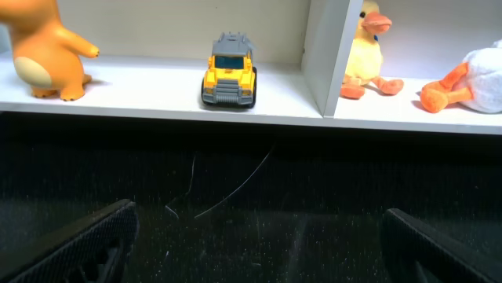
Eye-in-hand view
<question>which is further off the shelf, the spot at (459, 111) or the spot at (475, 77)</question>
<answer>the spot at (475, 77)</answer>
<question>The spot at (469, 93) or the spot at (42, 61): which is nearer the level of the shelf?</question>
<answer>the spot at (469, 93)</answer>
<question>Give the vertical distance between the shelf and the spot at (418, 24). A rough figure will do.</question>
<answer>8 centimetres</answer>
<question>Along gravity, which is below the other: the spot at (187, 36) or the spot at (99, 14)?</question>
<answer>the spot at (187, 36)</answer>
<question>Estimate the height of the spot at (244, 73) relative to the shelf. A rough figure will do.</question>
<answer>4 centimetres</answer>
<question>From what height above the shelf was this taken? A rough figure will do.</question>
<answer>14 centimetres</answer>
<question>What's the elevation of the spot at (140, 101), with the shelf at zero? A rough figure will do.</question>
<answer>0 centimetres</answer>
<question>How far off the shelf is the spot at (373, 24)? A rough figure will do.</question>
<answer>8 centimetres</answer>
